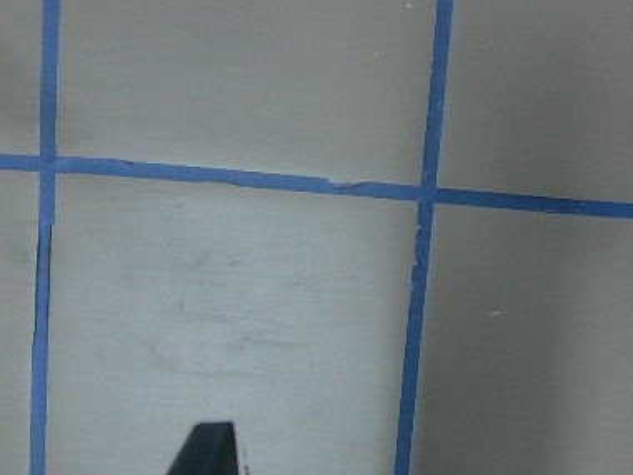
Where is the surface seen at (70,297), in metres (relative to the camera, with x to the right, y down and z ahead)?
(-0.155, 0.038, 0.518)

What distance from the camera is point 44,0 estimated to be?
49.9 cm

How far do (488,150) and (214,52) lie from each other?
0.591 ft

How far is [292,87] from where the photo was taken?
49.0 cm

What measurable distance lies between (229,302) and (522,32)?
251mm

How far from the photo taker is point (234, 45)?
491mm

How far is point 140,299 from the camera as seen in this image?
51.4 centimetres

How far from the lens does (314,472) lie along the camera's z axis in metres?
0.516

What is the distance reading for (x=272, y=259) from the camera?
0.503m

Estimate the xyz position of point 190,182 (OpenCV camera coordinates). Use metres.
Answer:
(-0.078, -0.034, 0.503)

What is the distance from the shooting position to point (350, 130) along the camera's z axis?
0.489 meters

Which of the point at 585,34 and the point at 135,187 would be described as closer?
the point at 585,34

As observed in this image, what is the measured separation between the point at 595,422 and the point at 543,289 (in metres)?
0.097

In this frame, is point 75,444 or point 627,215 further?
point 75,444

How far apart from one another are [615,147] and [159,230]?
29.3 centimetres

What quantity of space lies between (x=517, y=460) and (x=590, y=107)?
0.235 metres

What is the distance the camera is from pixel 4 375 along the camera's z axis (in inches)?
20.79

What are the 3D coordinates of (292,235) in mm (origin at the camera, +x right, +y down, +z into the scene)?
(-15, -1, 500)

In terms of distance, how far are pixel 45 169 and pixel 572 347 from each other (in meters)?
0.352

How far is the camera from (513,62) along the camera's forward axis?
475mm

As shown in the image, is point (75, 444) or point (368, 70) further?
point (75, 444)
